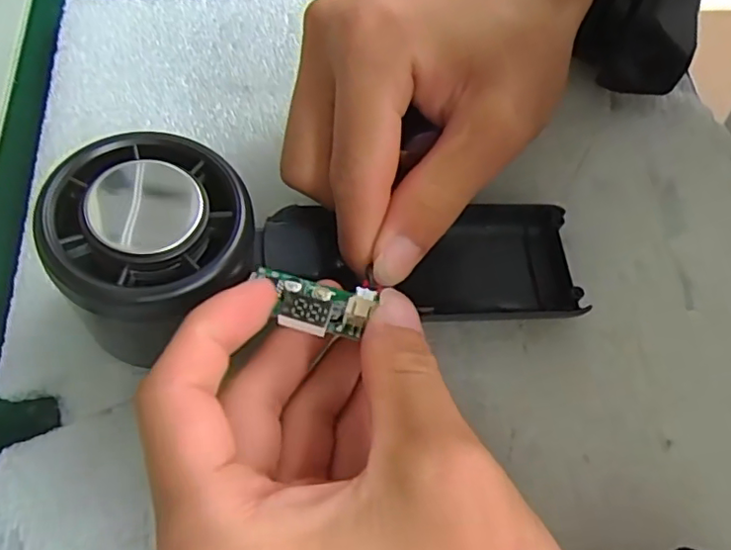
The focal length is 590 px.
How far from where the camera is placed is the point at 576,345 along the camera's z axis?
204 millimetres

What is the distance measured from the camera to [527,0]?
0.578ft

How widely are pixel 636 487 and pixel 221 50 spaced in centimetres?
22.8

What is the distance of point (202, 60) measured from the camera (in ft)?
0.814

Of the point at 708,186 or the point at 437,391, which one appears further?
the point at 708,186

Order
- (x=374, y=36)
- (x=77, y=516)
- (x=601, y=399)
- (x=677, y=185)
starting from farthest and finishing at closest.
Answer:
1. (x=677, y=185)
2. (x=601, y=399)
3. (x=77, y=516)
4. (x=374, y=36)

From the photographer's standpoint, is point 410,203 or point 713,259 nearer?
point 410,203

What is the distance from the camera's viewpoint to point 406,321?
15.3cm

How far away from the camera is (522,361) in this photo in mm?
203

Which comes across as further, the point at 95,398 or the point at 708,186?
the point at 708,186

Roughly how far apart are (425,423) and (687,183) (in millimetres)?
167

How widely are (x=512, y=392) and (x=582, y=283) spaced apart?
0.162 ft

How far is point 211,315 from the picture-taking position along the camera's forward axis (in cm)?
14.0

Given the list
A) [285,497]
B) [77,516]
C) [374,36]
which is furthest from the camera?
[77,516]

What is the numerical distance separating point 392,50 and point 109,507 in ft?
0.511

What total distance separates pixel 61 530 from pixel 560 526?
14.9cm

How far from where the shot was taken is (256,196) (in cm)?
22.9

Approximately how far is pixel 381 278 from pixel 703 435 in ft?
0.388

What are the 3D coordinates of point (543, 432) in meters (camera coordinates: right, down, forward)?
(0.058, 0.051, 0.191)

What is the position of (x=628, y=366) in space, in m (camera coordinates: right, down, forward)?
(0.089, 0.031, 0.200)

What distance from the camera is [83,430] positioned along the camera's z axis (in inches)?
7.24

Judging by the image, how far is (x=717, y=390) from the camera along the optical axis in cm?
19.7

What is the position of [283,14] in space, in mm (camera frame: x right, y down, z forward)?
(-36, -114, 257)
